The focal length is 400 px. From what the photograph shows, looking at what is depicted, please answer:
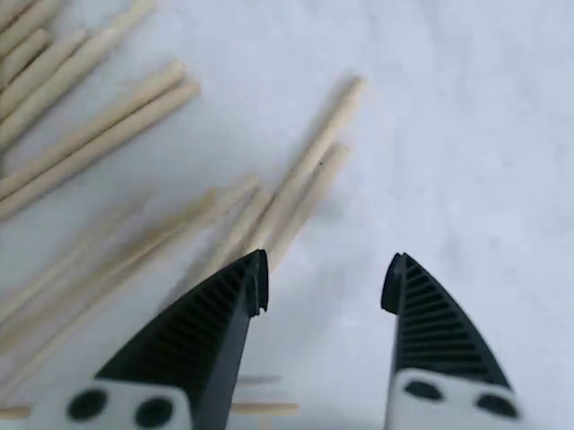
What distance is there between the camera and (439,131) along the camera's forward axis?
5.16 inches

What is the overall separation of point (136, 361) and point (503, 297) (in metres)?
0.138

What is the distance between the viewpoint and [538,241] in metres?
0.149

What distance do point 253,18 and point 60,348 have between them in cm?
15.7

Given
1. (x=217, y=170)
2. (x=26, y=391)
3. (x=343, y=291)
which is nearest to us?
(x=217, y=170)

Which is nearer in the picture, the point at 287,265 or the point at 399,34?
the point at 399,34

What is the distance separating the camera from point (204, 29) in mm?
119

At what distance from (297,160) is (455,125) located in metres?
0.052

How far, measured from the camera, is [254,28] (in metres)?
0.119

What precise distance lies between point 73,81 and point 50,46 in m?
0.011

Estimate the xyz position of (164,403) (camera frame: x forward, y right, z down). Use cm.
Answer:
(7.4, -2.4, 3.4)

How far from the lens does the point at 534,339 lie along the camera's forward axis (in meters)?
0.171

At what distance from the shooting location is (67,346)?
175 mm

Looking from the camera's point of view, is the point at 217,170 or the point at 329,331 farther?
the point at 329,331

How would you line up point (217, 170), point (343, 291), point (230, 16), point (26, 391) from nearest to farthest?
point (230, 16) → point (217, 170) → point (343, 291) → point (26, 391)

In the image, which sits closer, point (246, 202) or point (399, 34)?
point (399, 34)

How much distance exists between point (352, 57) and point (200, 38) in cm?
4.5

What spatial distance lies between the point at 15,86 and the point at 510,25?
14.9 centimetres

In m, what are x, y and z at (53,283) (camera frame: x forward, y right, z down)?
(0.159, -0.095, 0.027)

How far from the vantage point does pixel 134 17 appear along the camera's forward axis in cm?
11.8

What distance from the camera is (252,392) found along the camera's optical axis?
187 mm

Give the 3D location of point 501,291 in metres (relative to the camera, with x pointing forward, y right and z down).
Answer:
(0.160, 0.081, 0.030)

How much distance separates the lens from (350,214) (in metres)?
0.145
